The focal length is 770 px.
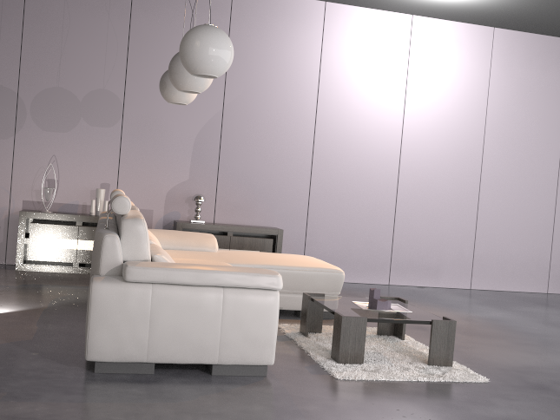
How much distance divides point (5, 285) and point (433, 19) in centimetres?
524

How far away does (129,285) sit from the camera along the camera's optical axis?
3.75 meters

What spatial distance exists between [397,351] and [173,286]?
5.42ft

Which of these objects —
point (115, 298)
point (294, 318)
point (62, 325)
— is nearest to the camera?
point (115, 298)

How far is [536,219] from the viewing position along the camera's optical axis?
8.87 metres

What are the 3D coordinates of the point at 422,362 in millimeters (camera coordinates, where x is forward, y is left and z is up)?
(4473, -836, -894)

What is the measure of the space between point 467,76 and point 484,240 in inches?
74.0

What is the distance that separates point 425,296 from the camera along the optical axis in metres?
7.77

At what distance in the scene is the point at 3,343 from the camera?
4.24 m

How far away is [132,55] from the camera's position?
7813 mm

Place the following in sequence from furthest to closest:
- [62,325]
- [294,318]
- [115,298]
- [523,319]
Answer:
[523,319], [294,318], [62,325], [115,298]

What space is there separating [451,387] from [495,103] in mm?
5401

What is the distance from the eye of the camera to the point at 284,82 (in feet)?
26.8

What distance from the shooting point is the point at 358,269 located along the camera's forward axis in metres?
8.42

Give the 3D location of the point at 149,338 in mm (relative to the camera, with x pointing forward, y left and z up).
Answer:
(3760, 630, -626)

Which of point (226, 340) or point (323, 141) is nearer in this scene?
point (226, 340)

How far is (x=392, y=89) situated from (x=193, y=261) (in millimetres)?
3894

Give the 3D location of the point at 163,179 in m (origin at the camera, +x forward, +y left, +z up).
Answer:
(7.94, 1.19, 0.31)

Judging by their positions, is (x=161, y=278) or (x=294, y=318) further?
(x=294, y=318)

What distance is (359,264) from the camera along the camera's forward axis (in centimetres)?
843

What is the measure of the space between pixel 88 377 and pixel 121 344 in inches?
8.4

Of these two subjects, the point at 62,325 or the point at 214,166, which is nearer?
the point at 62,325

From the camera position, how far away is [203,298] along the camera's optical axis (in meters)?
3.81
